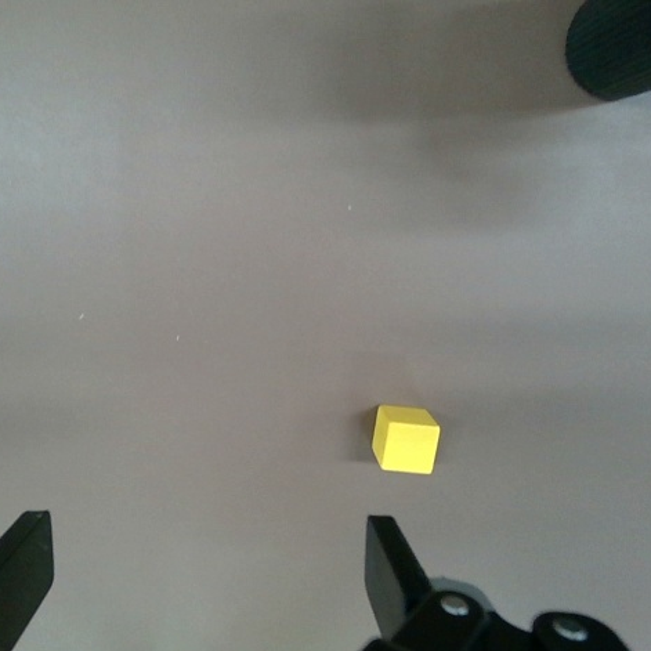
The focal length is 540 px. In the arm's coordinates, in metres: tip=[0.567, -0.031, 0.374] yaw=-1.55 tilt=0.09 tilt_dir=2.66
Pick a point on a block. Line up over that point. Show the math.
Block: at (404, 440)
Going straight down, the gripper lands at: (251, 320)
Gap right in the image ≈ 0.146 m
Gap up in the image ≈ -0.108 m
Image right, in the arm's axes = (cos(yaw), sin(yaw)) = (cos(-1.55), sin(-1.55)) = (0.021, -1.000)
Image up, in the arm's axes = (-sin(yaw), cos(yaw)) = (1.000, 0.021)
Move = gap right × image right + gap up × image up = 0.146 × (0.021, -1.000) + (-0.108) × (1.000, 0.021) = (-0.105, -0.148) m
Goal = tip + move = (0.567, -0.031) + (-0.105, -0.148) = (0.462, -0.179) m
Distance to move = √((-0.105)² + (-0.148)²) = 0.181 m
Lined up to begin with (within 0.02 m)? 0.181 ≥ 0.02, so no
